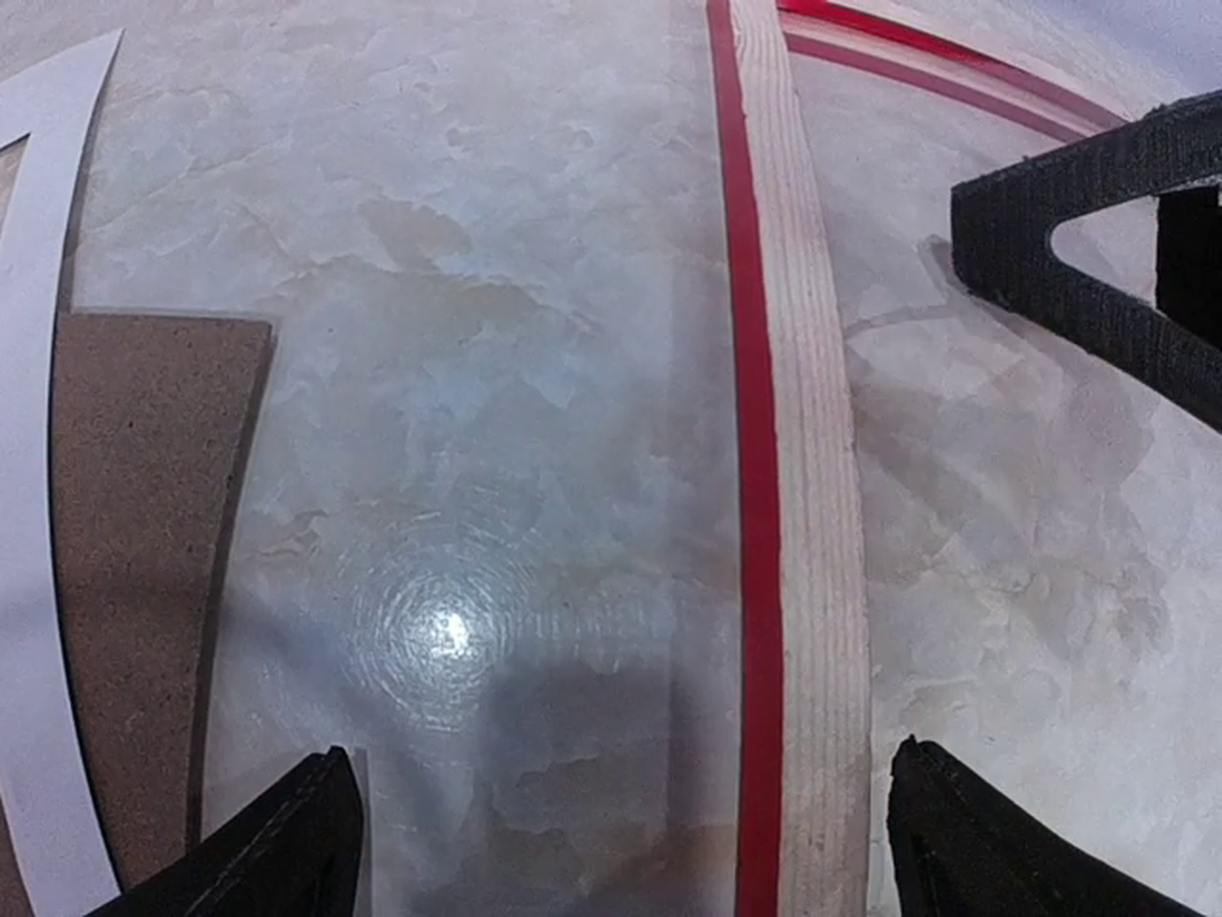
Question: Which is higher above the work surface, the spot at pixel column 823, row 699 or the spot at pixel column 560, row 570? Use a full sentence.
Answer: The one that's higher is the spot at pixel column 823, row 699.

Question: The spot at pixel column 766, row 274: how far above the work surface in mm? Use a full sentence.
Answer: The spot at pixel column 766, row 274 is 20 mm above the work surface.

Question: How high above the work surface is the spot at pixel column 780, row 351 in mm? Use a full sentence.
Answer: Relative to the work surface, the height of the spot at pixel column 780, row 351 is 20 mm.

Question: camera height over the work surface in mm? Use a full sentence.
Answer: The lens's height over the work surface is 118 mm.

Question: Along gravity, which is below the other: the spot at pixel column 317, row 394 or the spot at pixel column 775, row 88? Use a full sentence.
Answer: The one that's lower is the spot at pixel column 317, row 394.

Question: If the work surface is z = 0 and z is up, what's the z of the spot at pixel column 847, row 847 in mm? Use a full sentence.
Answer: Measured up from the work surface, the spot at pixel column 847, row 847 is at 20 mm.

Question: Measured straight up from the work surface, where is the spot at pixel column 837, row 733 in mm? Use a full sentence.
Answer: The spot at pixel column 837, row 733 is 20 mm above the work surface.

